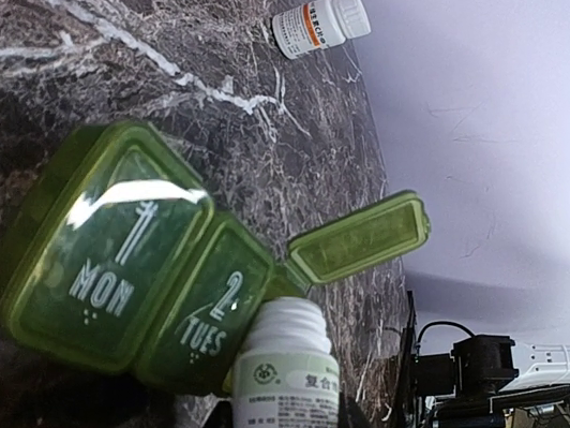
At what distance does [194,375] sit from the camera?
0.075 m

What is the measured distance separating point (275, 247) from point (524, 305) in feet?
2.186

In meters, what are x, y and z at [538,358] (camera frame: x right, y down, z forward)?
(0.358, 0.201, 0.405)

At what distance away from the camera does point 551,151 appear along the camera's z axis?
530mm

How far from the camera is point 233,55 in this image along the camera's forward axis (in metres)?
0.163

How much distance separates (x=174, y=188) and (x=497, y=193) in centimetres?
65.8

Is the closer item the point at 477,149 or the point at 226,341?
the point at 226,341

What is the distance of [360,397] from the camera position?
0.262 m

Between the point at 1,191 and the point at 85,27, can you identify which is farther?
the point at 85,27

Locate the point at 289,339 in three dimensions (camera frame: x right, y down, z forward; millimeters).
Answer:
(1, 30, 86)

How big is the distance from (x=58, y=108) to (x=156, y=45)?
0.050m

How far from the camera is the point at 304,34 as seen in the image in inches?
8.31

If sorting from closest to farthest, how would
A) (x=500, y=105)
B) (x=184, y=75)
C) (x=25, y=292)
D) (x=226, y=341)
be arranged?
(x=25, y=292)
(x=226, y=341)
(x=184, y=75)
(x=500, y=105)

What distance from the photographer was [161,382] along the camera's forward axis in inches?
2.62

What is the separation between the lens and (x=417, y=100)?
59.7 centimetres

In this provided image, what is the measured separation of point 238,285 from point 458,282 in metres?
0.669

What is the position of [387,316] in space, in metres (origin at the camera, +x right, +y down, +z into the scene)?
(0.118, 0.118, 0.401)

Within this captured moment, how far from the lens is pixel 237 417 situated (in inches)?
2.97

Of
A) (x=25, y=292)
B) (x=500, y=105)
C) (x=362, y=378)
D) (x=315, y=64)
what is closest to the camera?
(x=25, y=292)

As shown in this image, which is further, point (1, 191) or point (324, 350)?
point (324, 350)

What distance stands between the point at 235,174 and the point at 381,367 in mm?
290

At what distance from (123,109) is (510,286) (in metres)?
0.725

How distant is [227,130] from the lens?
0.148m
